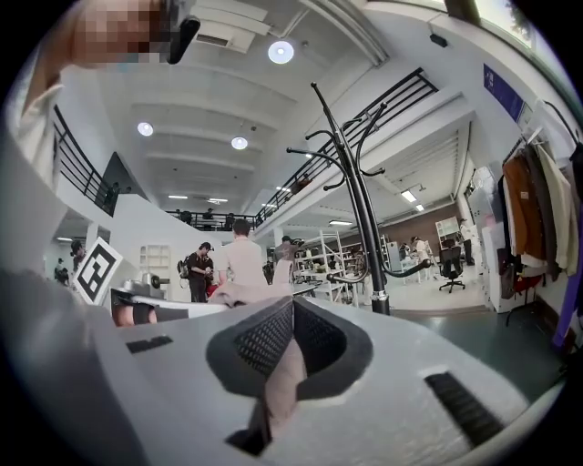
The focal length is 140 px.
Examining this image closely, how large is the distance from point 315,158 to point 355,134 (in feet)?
4.144

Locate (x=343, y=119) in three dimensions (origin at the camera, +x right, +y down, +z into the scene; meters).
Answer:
(1.202, -2.539, 2.584)

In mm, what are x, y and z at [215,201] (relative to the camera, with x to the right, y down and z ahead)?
(-5087, -1817, 8362)

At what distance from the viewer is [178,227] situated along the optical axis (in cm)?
381.5

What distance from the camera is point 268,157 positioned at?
5620 mm

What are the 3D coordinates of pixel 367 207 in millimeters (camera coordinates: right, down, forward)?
(224, -65, 376)

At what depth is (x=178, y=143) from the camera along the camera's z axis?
4076mm

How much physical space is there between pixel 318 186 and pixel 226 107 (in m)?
4.264

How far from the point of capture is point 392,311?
210.1 centimetres

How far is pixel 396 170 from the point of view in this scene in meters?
2.396

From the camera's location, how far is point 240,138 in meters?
3.733

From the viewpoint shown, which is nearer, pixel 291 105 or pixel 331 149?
pixel 331 149

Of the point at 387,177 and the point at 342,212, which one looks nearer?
the point at 387,177

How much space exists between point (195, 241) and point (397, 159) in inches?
223.65

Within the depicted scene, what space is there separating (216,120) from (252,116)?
1.352 m

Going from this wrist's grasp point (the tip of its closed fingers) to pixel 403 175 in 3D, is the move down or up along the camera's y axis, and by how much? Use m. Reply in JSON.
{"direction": "up", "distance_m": 1.296}

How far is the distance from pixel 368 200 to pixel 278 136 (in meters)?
5.790

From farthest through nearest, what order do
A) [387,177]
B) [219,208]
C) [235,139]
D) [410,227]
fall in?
1. [219,208]
2. [410,227]
3. [235,139]
4. [387,177]

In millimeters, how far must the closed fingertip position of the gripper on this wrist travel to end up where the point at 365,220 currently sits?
354

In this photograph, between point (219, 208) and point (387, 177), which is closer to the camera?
point (387, 177)

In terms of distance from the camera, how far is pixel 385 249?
5829 mm

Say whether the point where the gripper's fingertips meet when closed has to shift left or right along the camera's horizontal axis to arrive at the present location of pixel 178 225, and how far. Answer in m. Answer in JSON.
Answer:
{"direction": "left", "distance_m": 3.811}

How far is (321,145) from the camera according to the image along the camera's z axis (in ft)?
10.609

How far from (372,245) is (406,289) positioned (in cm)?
438.8

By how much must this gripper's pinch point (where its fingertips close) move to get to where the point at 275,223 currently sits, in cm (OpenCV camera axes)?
(-57.2, -24.6, 468.5)

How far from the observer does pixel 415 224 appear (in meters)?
4.752

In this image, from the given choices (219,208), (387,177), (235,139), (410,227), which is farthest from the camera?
(219,208)
